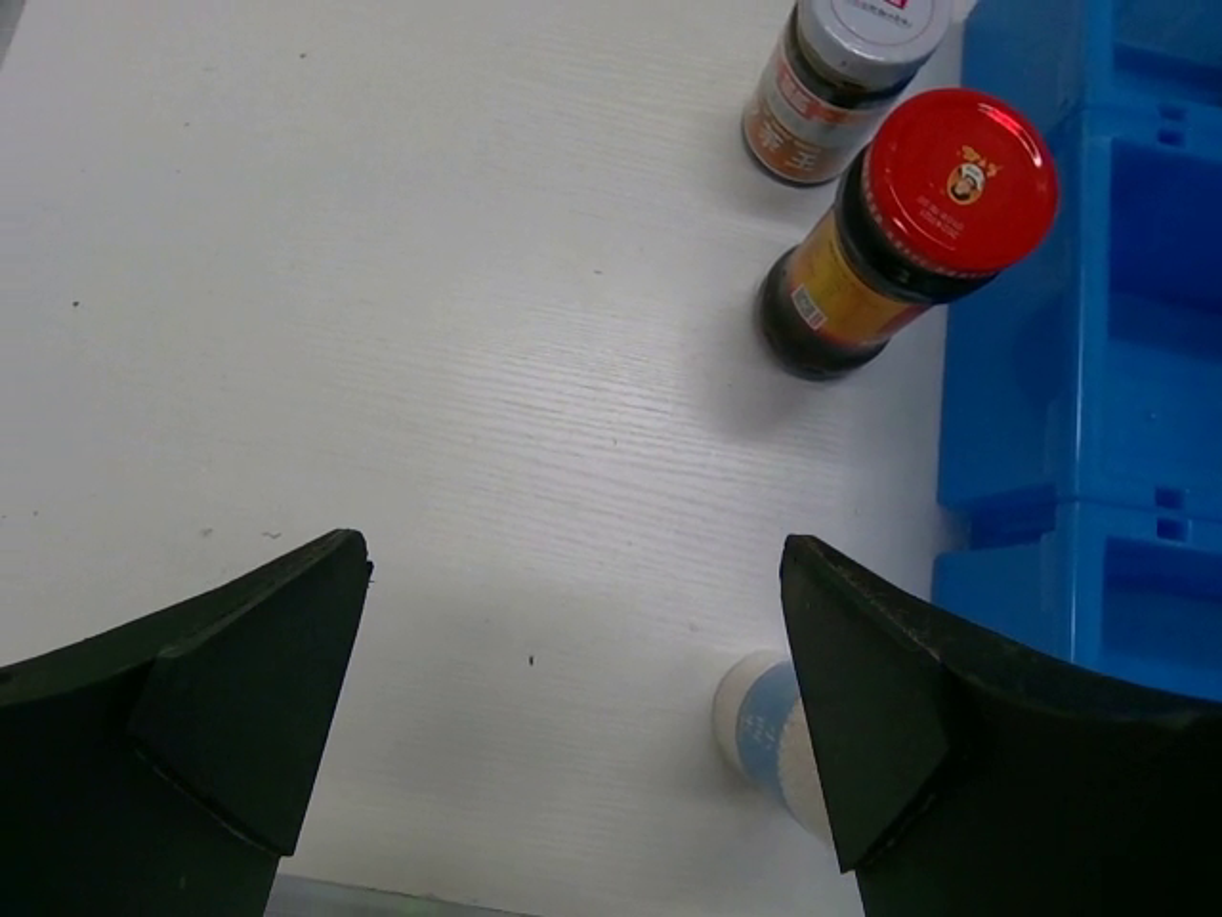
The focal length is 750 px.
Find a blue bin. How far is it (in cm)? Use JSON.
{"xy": [1024, 568], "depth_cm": 28.3}
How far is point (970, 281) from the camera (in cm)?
25.1
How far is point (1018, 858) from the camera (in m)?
0.07
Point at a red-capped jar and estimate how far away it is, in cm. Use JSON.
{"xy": [948, 199], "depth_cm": 24.3}
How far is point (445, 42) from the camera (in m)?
0.38
